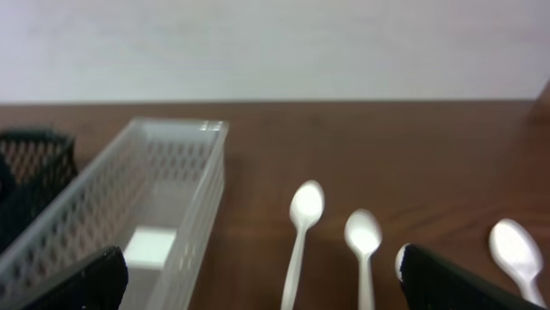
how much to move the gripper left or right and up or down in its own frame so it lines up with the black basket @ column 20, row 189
left by 219mm, then down by 63mm

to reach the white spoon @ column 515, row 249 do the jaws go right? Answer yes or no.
yes

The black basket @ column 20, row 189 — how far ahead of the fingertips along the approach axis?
158mm

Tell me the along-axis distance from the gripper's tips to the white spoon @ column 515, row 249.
167mm

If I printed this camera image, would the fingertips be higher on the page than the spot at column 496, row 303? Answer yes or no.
yes

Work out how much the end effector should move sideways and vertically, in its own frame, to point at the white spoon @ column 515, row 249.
right by 266mm, then down by 137mm

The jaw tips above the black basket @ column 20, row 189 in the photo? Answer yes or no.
no

